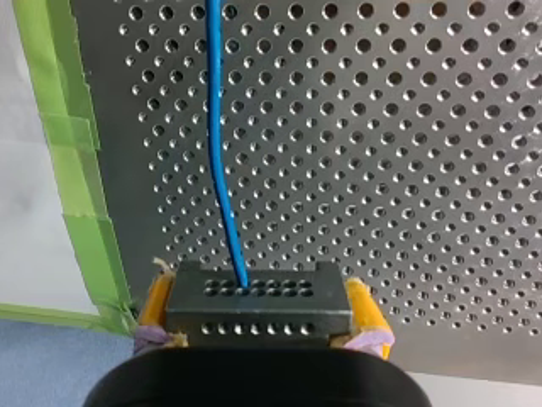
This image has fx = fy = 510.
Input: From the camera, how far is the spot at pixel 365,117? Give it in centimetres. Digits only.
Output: 33.5
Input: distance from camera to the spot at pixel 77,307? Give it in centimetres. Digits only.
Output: 50.3
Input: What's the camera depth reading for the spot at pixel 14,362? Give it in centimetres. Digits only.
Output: 62.4
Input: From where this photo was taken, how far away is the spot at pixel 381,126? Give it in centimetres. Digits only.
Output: 33.7
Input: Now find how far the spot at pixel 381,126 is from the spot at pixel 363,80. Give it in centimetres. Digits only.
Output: 3.3
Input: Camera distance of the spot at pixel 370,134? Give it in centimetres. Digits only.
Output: 34.1
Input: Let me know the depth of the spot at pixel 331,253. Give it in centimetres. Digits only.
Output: 40.4
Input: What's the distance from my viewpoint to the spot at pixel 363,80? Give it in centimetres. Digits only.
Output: 32.4
